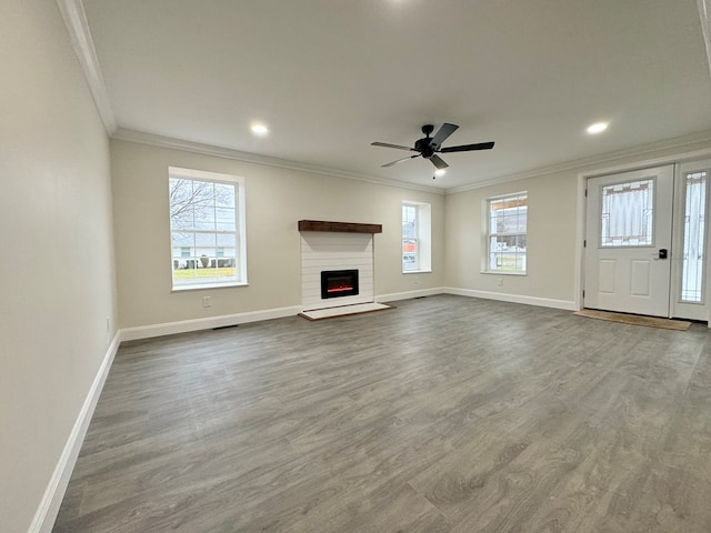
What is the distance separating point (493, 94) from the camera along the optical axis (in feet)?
9.08

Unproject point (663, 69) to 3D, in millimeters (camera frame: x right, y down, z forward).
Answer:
(2468, -1579, 2375)

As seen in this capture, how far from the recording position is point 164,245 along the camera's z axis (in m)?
3.80

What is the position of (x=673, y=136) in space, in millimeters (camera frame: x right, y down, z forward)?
(4136, -1696, 3855)

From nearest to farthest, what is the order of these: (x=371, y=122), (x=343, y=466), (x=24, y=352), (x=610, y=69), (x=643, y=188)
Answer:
(x=24, y=352)
(x=343, y=466)
(x=610, y=69)
(x=371, y=122)
(x=643, y=188)

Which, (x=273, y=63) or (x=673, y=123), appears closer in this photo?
(x=273, y=63)

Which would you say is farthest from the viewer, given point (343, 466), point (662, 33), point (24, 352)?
point (662, 33)

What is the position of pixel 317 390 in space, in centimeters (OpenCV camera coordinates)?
(-30, 96, 229)

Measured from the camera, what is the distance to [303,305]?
16.4ft

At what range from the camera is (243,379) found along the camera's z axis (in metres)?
2.50

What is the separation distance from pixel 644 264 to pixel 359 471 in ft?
17.2

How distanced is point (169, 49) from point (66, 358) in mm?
2142

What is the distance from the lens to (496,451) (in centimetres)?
158

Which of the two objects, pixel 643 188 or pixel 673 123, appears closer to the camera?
pixel 673 123

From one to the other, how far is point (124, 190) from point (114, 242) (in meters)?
0.63

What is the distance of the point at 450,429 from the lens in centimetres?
179

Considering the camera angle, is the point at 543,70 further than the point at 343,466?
Yes

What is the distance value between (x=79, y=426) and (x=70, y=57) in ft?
7.41

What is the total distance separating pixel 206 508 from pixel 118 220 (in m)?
3.52

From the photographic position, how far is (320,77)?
97.3 inches

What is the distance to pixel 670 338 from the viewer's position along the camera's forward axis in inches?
135

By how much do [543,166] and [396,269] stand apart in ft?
10.5

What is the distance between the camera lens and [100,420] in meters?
1.91
